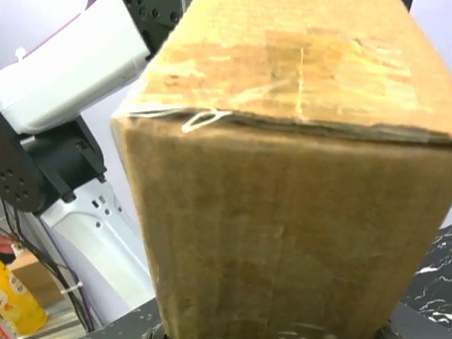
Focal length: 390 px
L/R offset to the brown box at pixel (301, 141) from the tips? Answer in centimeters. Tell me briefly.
About 0.5 centimetres to the right, I think.
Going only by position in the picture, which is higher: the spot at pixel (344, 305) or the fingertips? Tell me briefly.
The fingertips are higher in the picture.
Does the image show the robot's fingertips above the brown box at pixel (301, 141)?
No.
